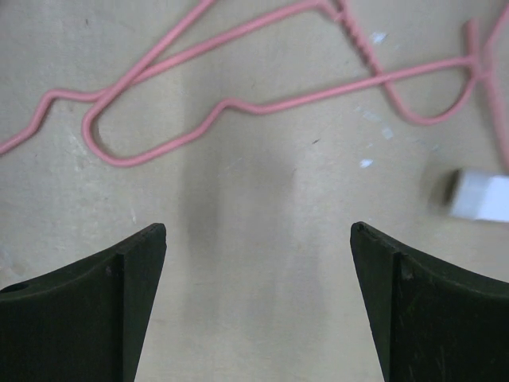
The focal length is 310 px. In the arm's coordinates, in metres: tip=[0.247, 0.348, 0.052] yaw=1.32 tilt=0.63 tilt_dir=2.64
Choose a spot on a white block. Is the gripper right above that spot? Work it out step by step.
White block: pixel (481, 196)
Where the gripper would land: (245, 201)
Offset right in the picture: about 0.144 m
Offset up in the picture: about 0.002 m
Picture right, in the arm's axes = (cos(yaw), sin(yaw)) = (cos(1.32), sin(1.32)) = (0.248, 0.969)
Picture up, in the arm's axes = (-sin(yaw), cos(yaw)) = (-0.969, 0.248)
Move = offset right * picture right + offset up * picture up = 0.144 * (0.248, 0.969) + 0.002 * (-0.969, 0.248) = (0.034, 0.140) m
Target = tip + move = (0.247, 0.348) + (0.034, 0.140) = (0.281, 0.488) m
Distance to move = sqrt(0.034^2 + 0.140^2) = 0.144 m
Lined up (within 0.02 m)? 0.144 >= 0.02, so no
